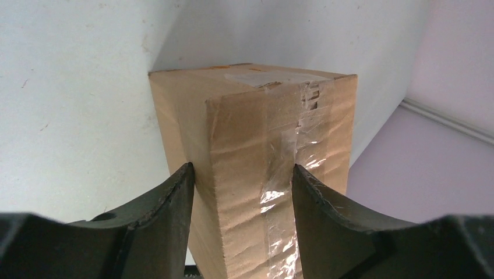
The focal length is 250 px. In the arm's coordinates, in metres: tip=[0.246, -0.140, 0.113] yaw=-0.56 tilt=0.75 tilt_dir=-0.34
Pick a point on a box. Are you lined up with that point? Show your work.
Box: pixel (253, 117)
Where the gripper would land if it went straight down: (244, 169)
Gap right in the picture ≈ -0.002 m
Gap up in the picture ≈ 0.045 m
Picture right, in the arm's axes = (cos(yaw), sin(yaw)) = (cos(-0.56), sin(-0.56)) = (0.847, -0.531)
Picture up, in the arm's axes = (-sin(yaw), cos(yaw)) = (0.531, 0.847)
Move = gap right × picture right + gap up × picture up = -0.002 × (0.847, -0.531) + 0.045 × (0.531, 0.847) = (0.022, 0.039) m
Goal = tip + move = (0.246, -0.140) + (0.022, 0.039) = (0.268, -0.101) m
Distance to move = √(0.022² + 0.039²) = 0.045 m
Lined up (within 0.02 m)? 0.045 ≥ 0.02, so no
